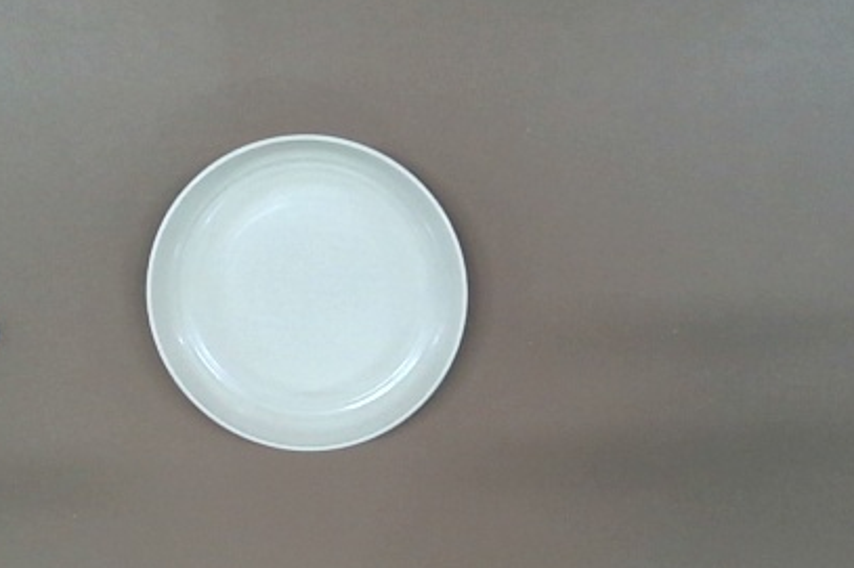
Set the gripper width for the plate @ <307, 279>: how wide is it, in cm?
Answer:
about 19.7 centimeters
